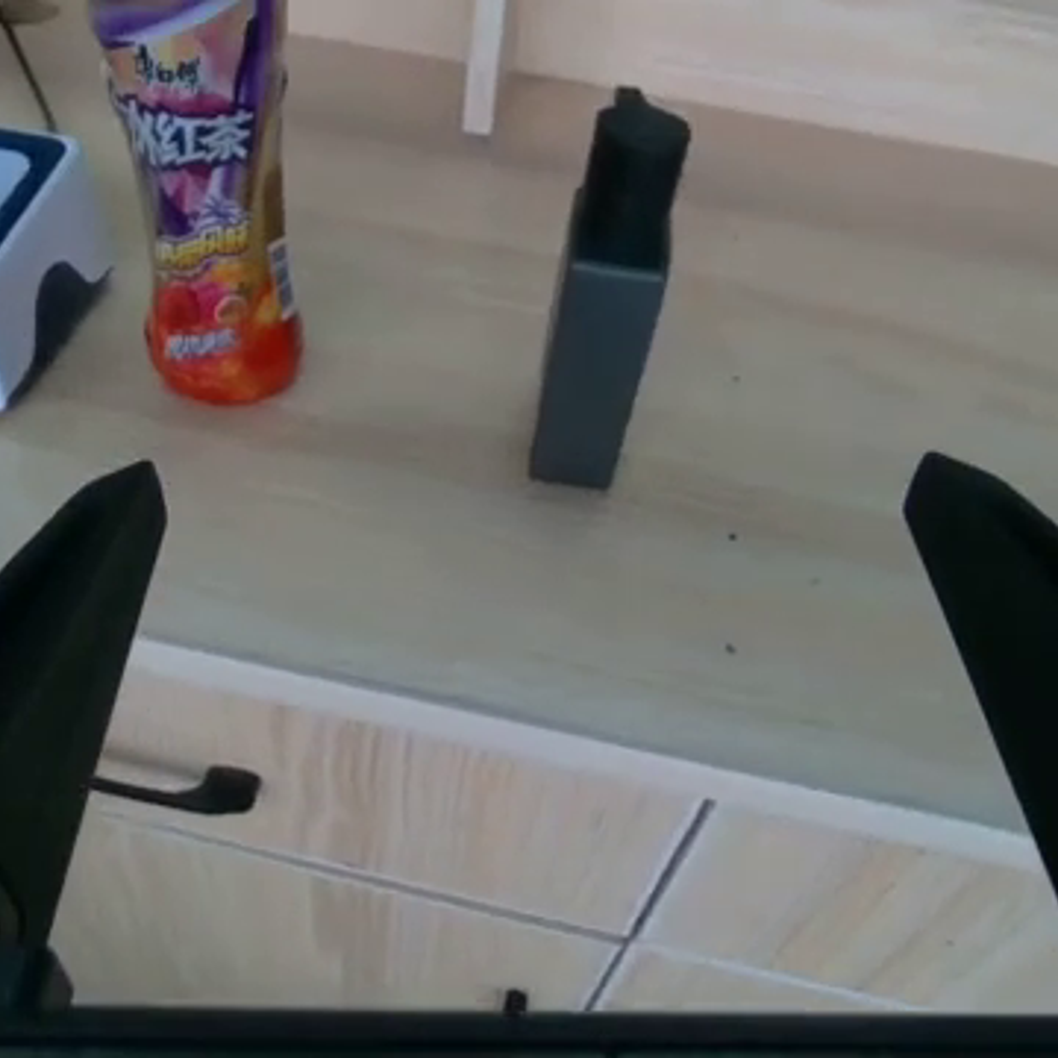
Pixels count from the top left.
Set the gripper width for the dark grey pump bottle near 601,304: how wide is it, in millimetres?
34 millimetres

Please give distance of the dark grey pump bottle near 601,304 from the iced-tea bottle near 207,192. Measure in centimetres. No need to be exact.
14 centimetres

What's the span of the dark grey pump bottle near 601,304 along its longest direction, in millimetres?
139 millimetres

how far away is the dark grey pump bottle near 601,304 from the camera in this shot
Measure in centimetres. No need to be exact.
32 centimetres

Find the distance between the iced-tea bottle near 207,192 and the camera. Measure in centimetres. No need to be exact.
33 centimetres

